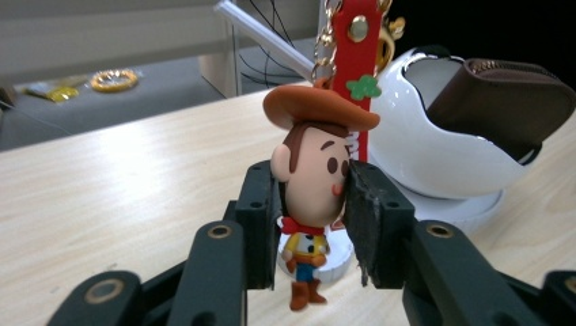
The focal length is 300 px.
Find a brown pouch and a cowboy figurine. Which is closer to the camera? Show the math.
Brown pouch: pixel (504, 102), depth: about 17.6 cm
Cowboy figurine: pixel (310, 112), depth: about 9.3 cm
Depths: 9.3 < 17.6
Closer to the camera: cowboy figurine
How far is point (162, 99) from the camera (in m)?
1.840
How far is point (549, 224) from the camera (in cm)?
25.4
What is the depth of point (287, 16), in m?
1.587
